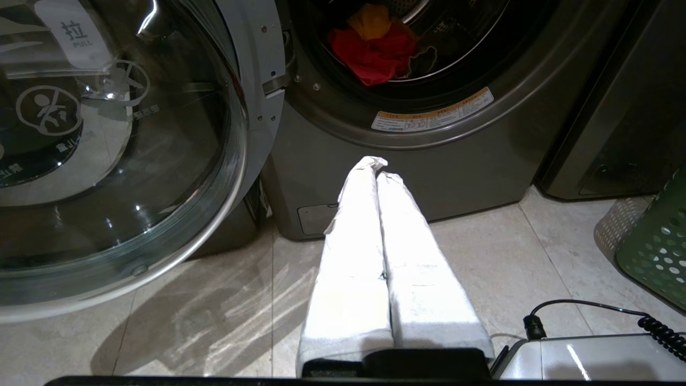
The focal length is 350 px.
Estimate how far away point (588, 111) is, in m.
0.721
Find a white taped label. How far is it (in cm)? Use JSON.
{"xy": [389, 122], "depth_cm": 66.3}
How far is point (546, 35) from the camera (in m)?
0.589
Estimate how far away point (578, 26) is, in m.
0.574
